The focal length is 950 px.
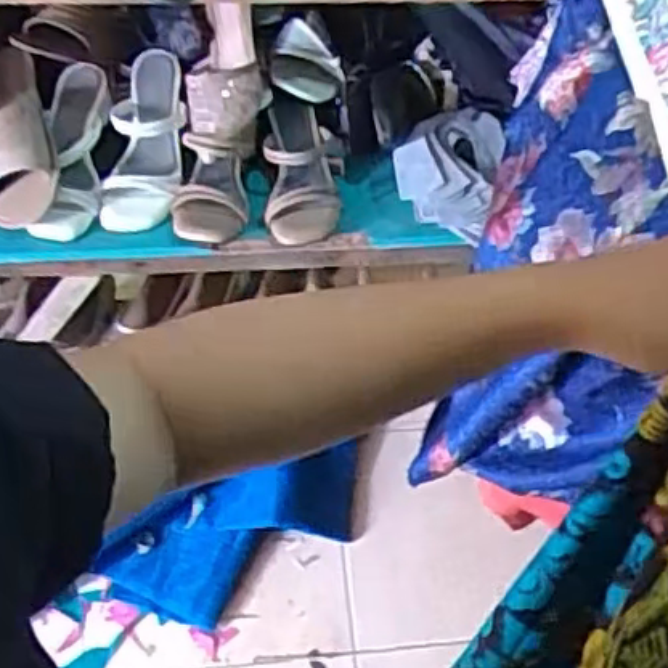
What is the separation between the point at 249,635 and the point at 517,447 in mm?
736

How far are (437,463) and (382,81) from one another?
21.67 inches

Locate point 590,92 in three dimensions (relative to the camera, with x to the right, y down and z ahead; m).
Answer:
(0.216, -0.203, 0.808)

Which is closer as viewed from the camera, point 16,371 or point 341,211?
point 16,371

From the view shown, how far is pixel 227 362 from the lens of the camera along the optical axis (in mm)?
437

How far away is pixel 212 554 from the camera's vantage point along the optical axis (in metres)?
1.532

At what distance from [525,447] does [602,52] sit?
1.171 ft

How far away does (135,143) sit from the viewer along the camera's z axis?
1.162 m

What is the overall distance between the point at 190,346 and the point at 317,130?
0.804 meters

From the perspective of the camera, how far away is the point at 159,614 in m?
1.475

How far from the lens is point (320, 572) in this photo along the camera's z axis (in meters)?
1.540

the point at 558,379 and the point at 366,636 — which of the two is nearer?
the point at 558,379

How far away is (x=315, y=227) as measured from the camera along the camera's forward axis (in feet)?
3.714

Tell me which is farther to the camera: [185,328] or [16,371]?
[185,328]

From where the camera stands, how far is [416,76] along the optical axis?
4.026ft

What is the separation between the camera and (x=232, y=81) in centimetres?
115.3

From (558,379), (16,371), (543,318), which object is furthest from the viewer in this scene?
(558,379)

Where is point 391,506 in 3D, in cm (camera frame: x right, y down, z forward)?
(9.5, 28.8, 157.7)

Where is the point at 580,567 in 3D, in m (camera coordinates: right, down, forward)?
(0.137, 0.130, 0.522)

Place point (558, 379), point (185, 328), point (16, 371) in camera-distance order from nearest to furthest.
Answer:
point (16, 371) < point (185, 328) < point (558, 379)

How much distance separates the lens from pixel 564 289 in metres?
0.380

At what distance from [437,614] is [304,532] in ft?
0.863

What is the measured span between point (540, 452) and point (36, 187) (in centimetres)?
65.8
